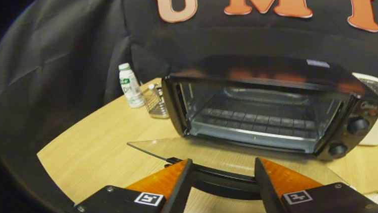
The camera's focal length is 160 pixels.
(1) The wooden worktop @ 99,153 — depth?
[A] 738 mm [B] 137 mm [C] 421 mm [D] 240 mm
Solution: C
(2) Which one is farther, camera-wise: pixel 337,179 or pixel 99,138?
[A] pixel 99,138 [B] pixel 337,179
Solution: A
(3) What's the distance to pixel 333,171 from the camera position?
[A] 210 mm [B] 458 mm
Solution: A
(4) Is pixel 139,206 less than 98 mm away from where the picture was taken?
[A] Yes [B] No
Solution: A
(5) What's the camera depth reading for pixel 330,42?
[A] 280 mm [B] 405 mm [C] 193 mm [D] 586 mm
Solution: B
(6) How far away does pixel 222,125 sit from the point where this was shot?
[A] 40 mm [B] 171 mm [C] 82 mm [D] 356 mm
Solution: D
